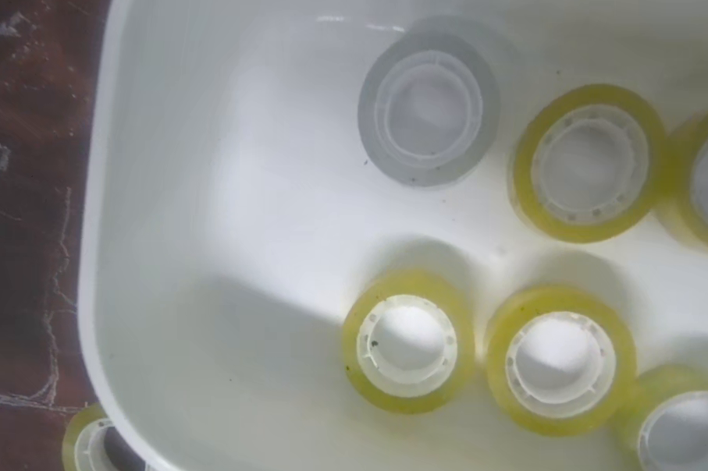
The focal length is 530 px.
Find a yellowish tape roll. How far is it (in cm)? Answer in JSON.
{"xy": [560, 355], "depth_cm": 19.7}
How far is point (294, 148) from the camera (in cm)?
20.1
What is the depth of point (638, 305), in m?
0.190
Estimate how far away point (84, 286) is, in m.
0.155
